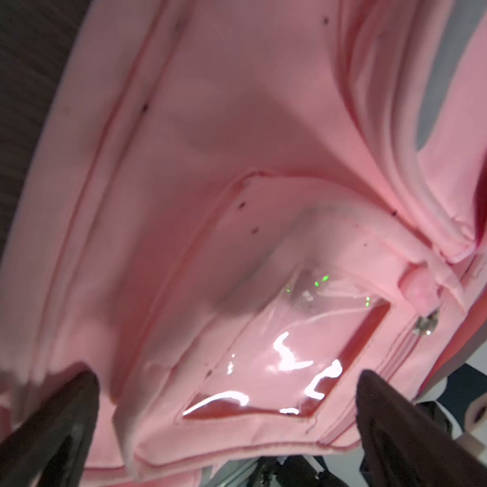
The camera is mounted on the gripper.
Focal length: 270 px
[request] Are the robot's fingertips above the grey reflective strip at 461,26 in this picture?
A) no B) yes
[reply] A
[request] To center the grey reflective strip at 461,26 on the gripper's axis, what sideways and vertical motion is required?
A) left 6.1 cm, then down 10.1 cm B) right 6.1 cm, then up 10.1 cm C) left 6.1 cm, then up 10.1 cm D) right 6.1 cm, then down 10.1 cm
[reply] B
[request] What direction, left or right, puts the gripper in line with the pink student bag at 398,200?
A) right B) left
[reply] A
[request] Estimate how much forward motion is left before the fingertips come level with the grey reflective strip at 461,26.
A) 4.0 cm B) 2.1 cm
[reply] B
